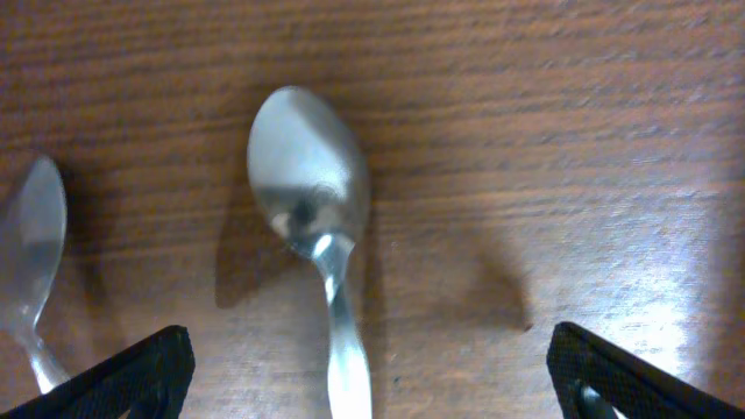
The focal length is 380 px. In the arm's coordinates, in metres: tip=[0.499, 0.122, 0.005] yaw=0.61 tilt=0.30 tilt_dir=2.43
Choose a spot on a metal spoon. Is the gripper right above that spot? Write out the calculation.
Metal spoon: pixel (35, 210)
Going straight down, the gripper lands at: (374, 323)
Gap right in the image ≈ -0.091 m
Gap up in the image ≈ 0.031 m
Image right, in the arm's axes = (cos(yaw), sin(yaw)) = (cos(0.61), sin(0.61)) = (0.820, 0.573)
Image up, in the arm's axes = (-sin(yaw), cos(yaw)) = (-0.573, 0.820)
Move = gap right · image right + gap up · image up = -0.091 · (0.820, 0.573) + 0.031 · (-0.573, 0.820) = (-0.092, -0.027) m
Goal = tip + move = (0.499, 0.122) + (-0.092, -0.027) = (0.407, 0.095) m
Length of the move = √((-0.092)² + (-0.027)²) = 0.096 m
Lined up (within 0.02 m)? 0.096 ≥ 0.02, so no
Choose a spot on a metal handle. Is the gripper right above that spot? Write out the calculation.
Metal handle: pixel (50, 374)
Going straight down, the gripper lands at: (374, 323)
Gap right in the image ≈ -0.096 m
Gap up in the image ≈ -0.019 m
Image right, in the arm's axes = (cos(yaw), sin(yaw)) = (cos(0.61), sin(0.61)) = (0.820, 0.573)
Image up, in the arm's axes = (-sin(yaw), cos(yaw)) = (-0.573, 0.820)
Move = gap right · image right + gap up · image up = -0.096 · (0.820, 0.573) + (-0.019) · (-0.573, 0.820) = (-0.068, -0.071) m
Goal = tip + move = (0.499, 0.122) + (-0.068, -0.071) = (0.431, 0.051) m
Length of the move = √((-0.068)² + (-0.071)²) = 0.098 m
Lined up (within 0.02 m)? 0.098 ≥ 0.02, so no
